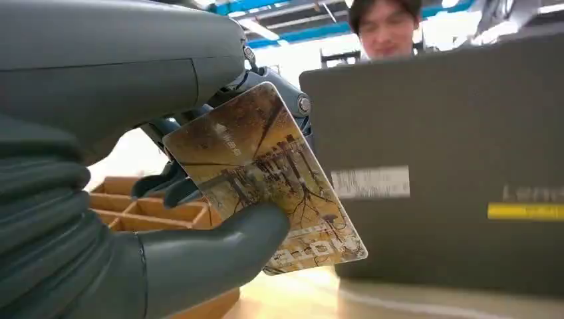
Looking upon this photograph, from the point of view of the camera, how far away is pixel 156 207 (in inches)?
14.40

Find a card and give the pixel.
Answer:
[266,180]
